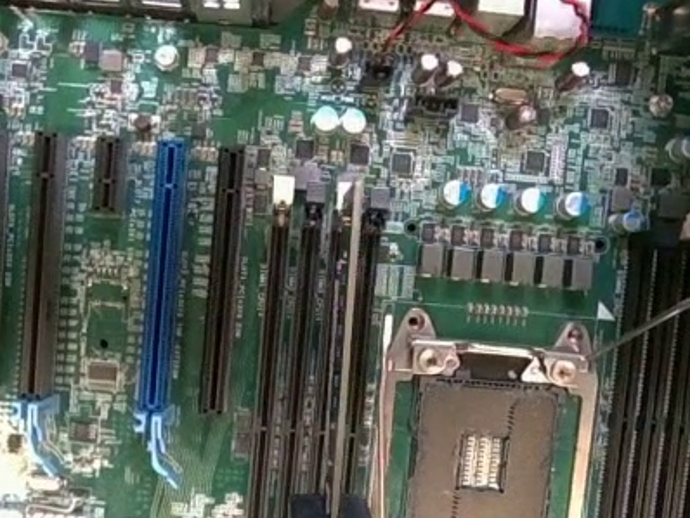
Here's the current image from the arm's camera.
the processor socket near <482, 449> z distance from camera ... 24.1 cm
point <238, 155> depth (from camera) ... 22.5 cm
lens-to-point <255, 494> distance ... 23.0 cm
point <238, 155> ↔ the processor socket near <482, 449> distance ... 13.2 cm
